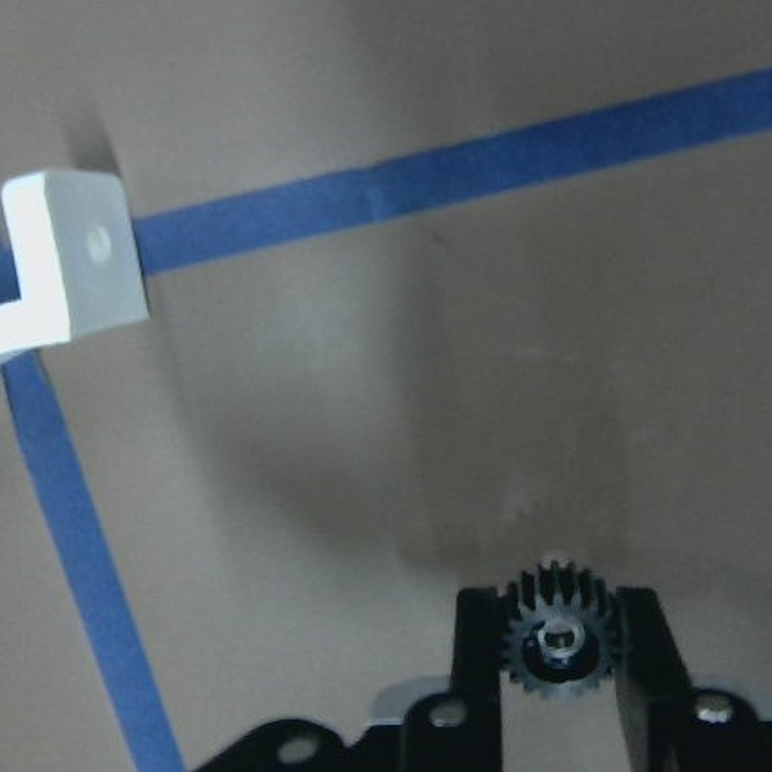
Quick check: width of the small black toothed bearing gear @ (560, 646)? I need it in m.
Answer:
~0.019 metres.
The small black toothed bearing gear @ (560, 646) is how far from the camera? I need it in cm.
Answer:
~14.7 centimetres.
